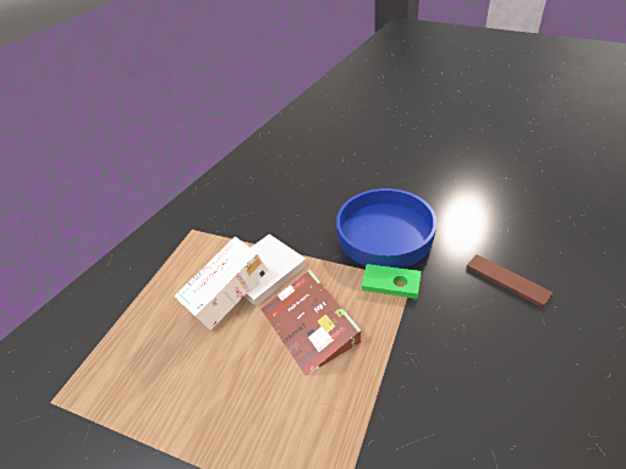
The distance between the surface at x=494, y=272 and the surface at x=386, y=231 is 14.5 cm.
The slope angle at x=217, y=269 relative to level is 14 deg.
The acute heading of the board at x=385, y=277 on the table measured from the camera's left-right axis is 15 deg.
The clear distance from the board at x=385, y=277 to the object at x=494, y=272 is 5.8 cm.
